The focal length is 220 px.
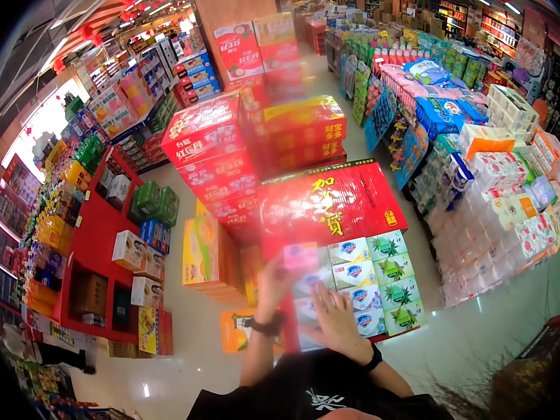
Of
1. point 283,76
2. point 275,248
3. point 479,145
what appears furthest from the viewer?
point 283,76

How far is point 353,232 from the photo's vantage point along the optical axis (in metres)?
0.538

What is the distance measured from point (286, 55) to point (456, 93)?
1.345m

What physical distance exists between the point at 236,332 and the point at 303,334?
0.570 m

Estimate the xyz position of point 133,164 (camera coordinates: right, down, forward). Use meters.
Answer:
(-2.071, -0.631, 2.454)

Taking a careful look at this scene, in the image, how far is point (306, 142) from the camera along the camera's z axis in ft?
2.833

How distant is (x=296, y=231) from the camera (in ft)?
1.919

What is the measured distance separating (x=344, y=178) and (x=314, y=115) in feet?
1.163

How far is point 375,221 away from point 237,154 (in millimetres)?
480

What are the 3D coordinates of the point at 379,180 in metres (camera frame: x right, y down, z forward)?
(0.305, -0.091, 0.608)

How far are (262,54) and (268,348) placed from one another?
1559 millimetres

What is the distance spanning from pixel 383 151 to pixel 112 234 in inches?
98.55

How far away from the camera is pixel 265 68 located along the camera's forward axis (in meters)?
1.254

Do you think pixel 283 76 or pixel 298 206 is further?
pixel 283 76

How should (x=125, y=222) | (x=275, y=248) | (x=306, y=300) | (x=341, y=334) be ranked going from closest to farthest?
(x=341, y=334), (x=306, y=300), (x=275, y=248), (x=125, y=222)

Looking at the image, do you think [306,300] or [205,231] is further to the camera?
[205,231]

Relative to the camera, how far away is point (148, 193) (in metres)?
1.824

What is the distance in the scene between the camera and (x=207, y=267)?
35.72 inches

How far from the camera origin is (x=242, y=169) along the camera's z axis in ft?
2.482

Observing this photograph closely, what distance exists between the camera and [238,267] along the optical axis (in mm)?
1157

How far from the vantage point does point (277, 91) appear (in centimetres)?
143.0

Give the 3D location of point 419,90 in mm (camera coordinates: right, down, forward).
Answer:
(989, -875, 1132)
